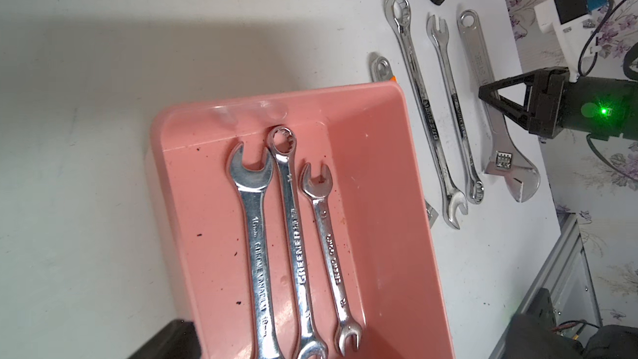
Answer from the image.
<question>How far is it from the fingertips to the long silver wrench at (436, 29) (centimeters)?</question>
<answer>38.4 cm</answer>
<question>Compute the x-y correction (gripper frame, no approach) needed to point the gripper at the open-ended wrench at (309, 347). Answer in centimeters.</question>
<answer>3.5 cm to the left, 15.0 cm down</answer>
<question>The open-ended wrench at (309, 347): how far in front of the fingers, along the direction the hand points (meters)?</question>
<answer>0.094 m</answer>
